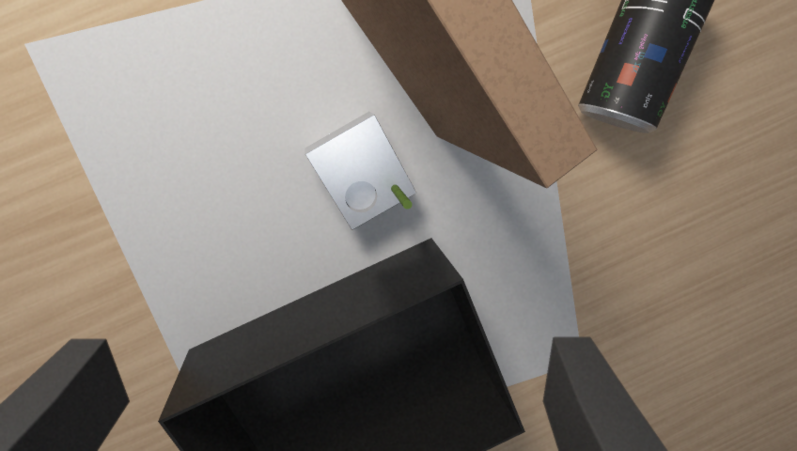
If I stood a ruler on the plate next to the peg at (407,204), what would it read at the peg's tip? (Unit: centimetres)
5.3
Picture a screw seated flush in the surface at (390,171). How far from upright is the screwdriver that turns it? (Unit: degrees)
0
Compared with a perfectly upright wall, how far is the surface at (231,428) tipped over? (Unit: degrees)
0
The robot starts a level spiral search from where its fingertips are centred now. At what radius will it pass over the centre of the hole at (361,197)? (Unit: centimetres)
4.8
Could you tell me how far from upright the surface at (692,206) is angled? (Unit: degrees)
90
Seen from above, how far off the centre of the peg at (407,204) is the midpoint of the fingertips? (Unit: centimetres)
6.9
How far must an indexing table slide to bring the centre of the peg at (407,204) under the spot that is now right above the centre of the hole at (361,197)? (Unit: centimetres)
2.8
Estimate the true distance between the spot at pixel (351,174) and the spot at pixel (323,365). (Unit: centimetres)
19.7
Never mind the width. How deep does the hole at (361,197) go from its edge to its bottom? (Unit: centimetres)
1.0
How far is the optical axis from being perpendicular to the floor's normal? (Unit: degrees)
70
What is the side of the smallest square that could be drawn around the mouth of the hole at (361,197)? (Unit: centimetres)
2.6
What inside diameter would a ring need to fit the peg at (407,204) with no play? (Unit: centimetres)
0.7
